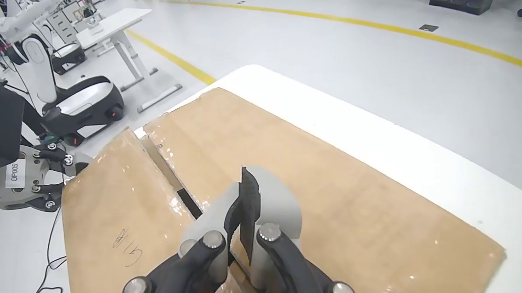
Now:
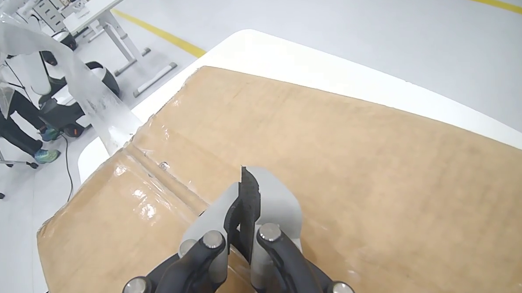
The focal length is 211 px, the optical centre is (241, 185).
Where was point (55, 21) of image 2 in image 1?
[67, 33]
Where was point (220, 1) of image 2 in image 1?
[228, 32]
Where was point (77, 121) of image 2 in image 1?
[79, 131]
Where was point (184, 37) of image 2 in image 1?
[191, 61]
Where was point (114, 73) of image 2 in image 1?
[120, 89]
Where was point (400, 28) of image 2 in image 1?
[393, 69]
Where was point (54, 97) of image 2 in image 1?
[58, 106]
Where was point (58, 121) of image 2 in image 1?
[60, 129]
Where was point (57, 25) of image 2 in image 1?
[68, 37]
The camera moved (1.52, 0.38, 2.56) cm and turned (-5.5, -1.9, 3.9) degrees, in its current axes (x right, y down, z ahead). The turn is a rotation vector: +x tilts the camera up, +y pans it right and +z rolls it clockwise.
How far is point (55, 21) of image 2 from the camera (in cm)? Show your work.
Match in image 1: (67, 33)
Lens distortion: too large to triangulate
Estimated depth ≈ 336.1 cm
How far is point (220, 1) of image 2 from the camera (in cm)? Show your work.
Match in image 1: (228, 32)
Lens distortion: too large to triangulate
Estimated depth ≈ 229.1 cm
